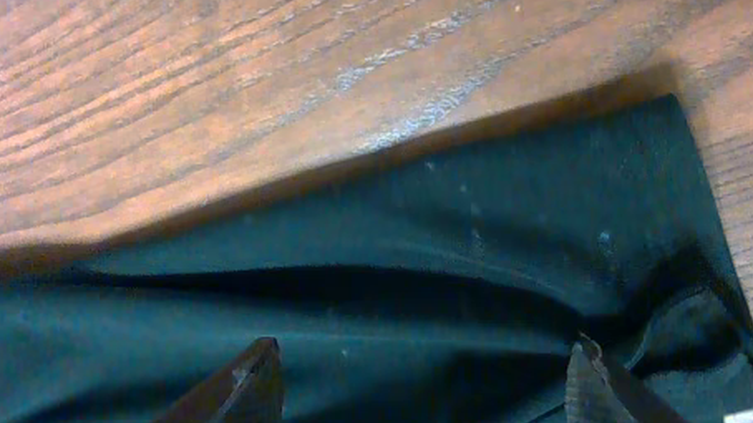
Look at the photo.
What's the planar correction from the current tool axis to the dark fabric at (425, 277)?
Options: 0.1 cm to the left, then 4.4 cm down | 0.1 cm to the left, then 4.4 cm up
0.1 cm to the left, then 4.4 cm down
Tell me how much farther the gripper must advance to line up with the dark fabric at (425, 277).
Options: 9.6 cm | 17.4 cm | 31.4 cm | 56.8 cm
9.6 cm
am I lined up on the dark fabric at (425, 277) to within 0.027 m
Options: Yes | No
No
